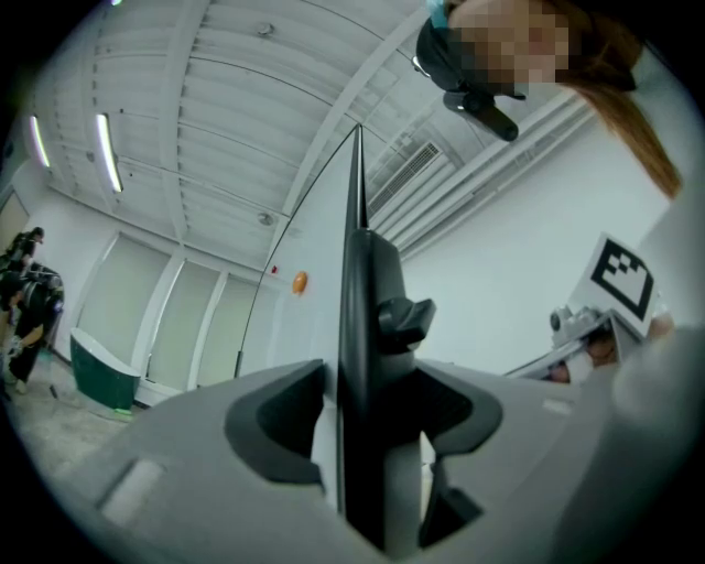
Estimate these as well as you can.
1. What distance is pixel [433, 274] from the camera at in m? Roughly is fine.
1.7m
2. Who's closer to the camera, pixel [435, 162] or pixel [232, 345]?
pixel [435, 162]
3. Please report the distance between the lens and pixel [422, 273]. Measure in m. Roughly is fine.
1.8m
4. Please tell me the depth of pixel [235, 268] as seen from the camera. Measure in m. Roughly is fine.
2.4m
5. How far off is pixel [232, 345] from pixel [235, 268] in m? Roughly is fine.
1.2m
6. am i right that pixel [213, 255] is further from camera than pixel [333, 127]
yes
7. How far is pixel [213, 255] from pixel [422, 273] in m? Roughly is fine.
3.1m
